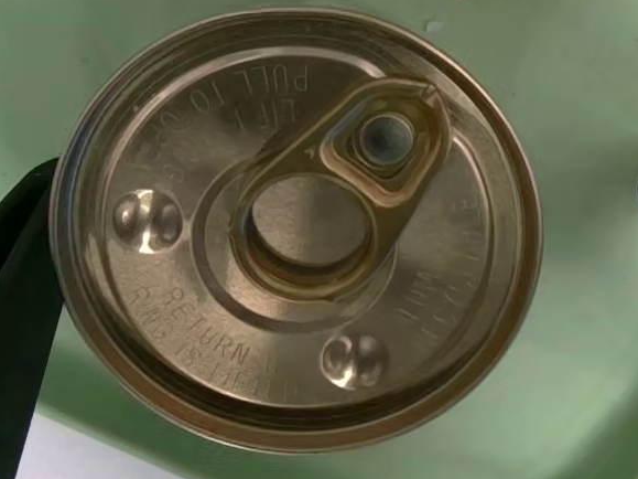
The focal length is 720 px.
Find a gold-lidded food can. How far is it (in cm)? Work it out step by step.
Position in the image: (299, 211)
Opposite edges: (63, 287), (529, 171)
Size in the image = sqrt((529 - 63)**2 + (287 - 171)**2) = 480 px
True size ~ 6.6 cm
Depth = focal length * true size / size in the image = 720 * 6.6 / 480 = 9.9 cm
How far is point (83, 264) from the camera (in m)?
0.100
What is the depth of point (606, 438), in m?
0.147
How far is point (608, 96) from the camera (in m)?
0.123
